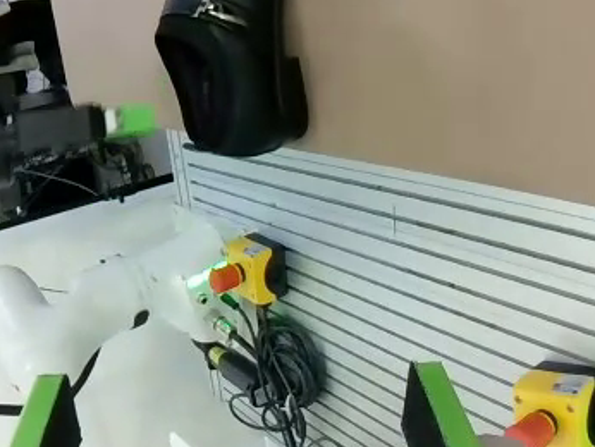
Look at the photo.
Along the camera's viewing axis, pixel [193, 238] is 98.1 cm out.
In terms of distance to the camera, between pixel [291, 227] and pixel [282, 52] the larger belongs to pixel [291, 227].
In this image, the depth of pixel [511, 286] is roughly 58.4 cm.
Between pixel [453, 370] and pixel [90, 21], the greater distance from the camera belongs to pixel [90, 21].
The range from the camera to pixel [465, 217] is 60.6 cm.
